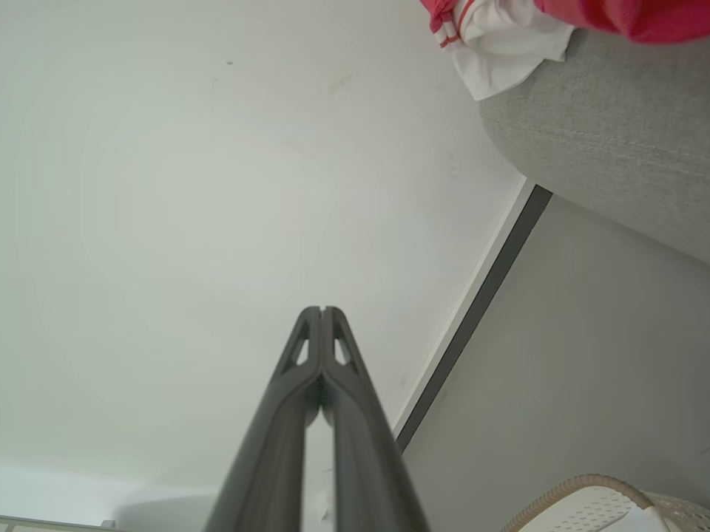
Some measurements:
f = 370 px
1. At what distance from the camera does the point at (x=268, y=239) appear? Give it in inches.
25.7
2. At what distance from the camera does the point at (x=207, y=493) appear? Give it in inches.
36.1
3. At what distance from the camera does the point at (x=241, y=340) appear? Give it in inches.
28.8
4. At what distance from the camera does the point at (x=171, y=75) appear? Give it in inches.
20.8
5. At what distance from the camera does the point at (x=560, y=60) appear? Give it in inches.
10.2
6. At what distance from the camera does the point at (x=674, y=137) appear? Give it in inches.
7.4
